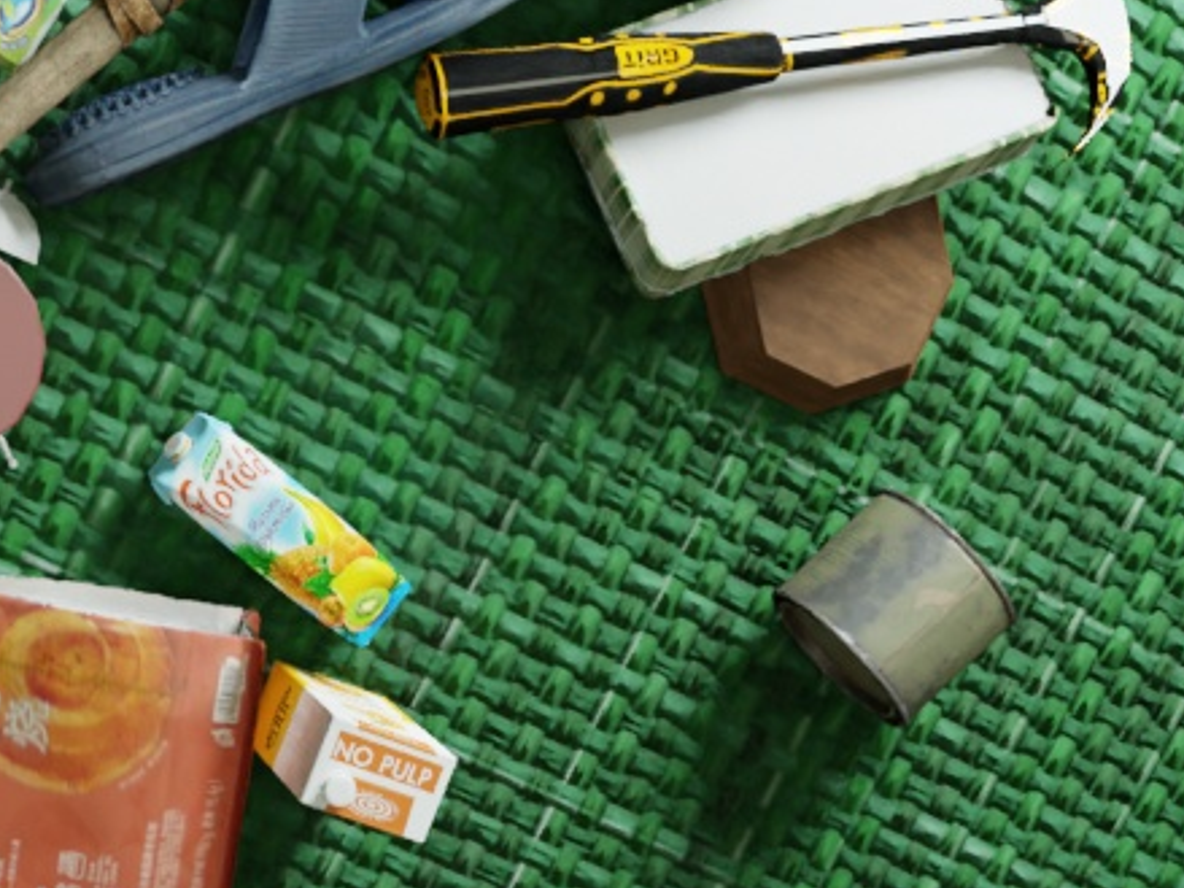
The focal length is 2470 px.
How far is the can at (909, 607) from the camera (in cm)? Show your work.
Edge pixels: (822, 675), (963, 539)
Physical size ≈ 9.3 cm
Size in the image = sqrt((963 - 822)^2 + (675 - 539)^2) = 196 px
Depth = focal length * physical size / size in the image = 2470 * 9.3 / 196 = 117.2 cm
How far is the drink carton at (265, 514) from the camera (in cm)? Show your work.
Edge pixels: (166, 439), (387, 617)
Physical size ≈ 12.8 cm
Size in the image = sqrt((387 - 166)^2 + (617 - 439)^2) = 284 px
Depth = focal length * physical size / size in the image = 2470 * 12.8 / 284 = 111.3 cm
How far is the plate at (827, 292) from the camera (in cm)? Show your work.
Edge pixels: (716, 360), (951, 278)
Physical size ≈ 11.7 cm
Size in the image = sqrt((951 - 716)^2 + (360 - 278)^2) = 249 px
Depth = focal length * physical size / size in the image = 2470 * 11.7 / 249 = 116.1 cm
